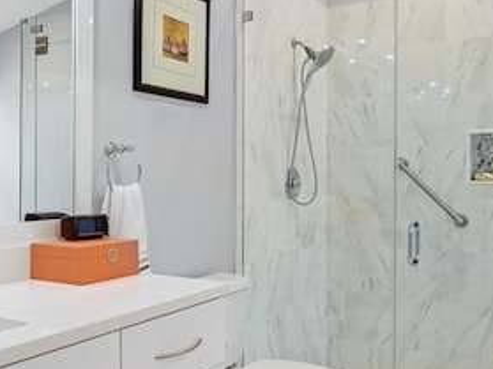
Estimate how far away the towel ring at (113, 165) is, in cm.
199.7
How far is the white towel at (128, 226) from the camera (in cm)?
189.8
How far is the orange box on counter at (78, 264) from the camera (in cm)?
166.8
